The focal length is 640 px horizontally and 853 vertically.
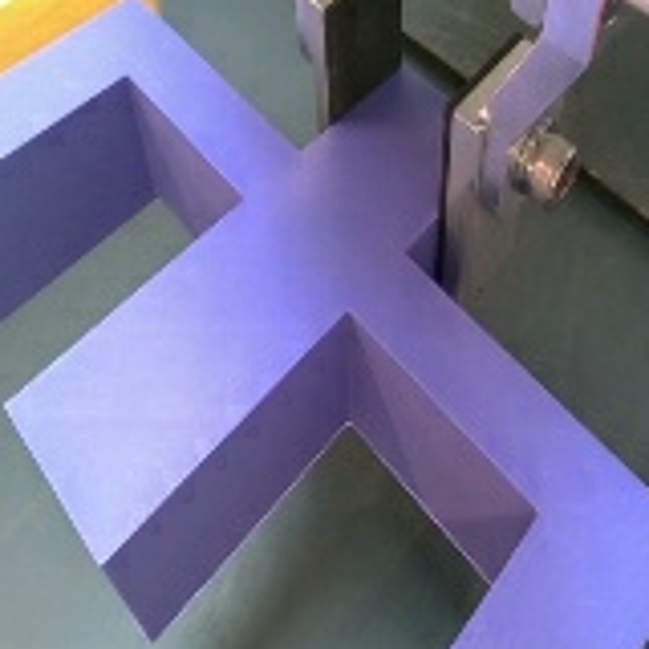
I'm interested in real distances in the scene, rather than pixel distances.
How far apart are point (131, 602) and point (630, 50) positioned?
0.218 m

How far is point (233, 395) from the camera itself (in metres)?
0.112

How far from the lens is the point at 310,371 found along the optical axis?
120 mm

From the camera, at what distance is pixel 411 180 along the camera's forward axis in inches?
5.34

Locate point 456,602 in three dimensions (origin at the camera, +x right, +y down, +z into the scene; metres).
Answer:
(0.038, 0.060, 0.177)

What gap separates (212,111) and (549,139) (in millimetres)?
75

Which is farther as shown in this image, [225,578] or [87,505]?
[225,578]

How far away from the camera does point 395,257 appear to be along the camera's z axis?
0.126m

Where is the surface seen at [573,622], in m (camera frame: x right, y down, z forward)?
(0.037, 0.034, 0.091)

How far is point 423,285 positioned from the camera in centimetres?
12.2

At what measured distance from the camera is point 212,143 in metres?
0.142

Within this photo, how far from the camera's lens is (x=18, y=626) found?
0.184 meters

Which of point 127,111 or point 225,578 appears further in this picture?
point 225,578

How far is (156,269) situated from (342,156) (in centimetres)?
12.0

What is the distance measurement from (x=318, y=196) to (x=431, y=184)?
0.96 inches

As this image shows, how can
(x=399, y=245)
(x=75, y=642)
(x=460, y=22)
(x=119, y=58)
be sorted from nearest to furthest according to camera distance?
(x=399, y=245), (x=119, y=58), (x=75, y=642), (x=460, y=22)

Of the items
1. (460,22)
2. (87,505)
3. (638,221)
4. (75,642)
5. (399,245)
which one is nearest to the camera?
(87,505)

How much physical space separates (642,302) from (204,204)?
15.8 cm

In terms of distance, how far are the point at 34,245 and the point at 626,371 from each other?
181 mm

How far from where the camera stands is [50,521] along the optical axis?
7.78 inches

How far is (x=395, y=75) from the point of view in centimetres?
15.2

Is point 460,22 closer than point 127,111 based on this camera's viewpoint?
No

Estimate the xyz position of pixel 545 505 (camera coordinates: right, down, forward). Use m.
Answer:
(0.036, 0.022, 0.100)
